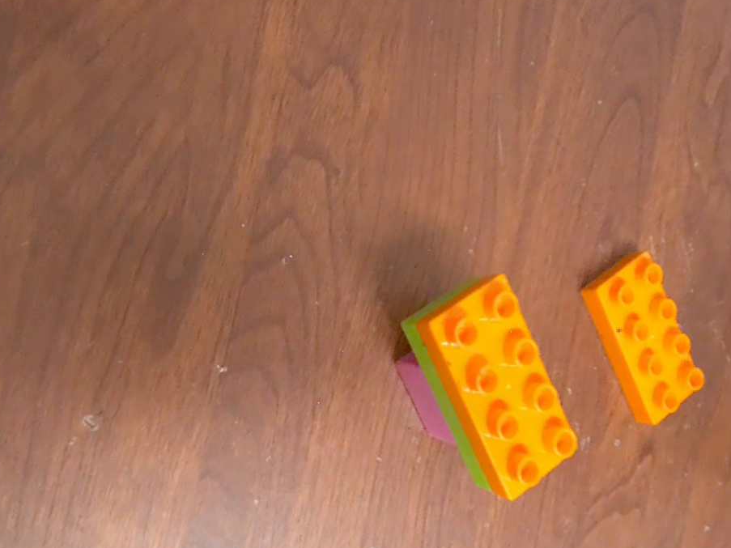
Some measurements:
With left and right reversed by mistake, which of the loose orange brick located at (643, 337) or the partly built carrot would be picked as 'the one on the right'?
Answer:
the partly built carrot
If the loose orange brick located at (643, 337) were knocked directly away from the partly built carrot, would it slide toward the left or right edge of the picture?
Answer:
right
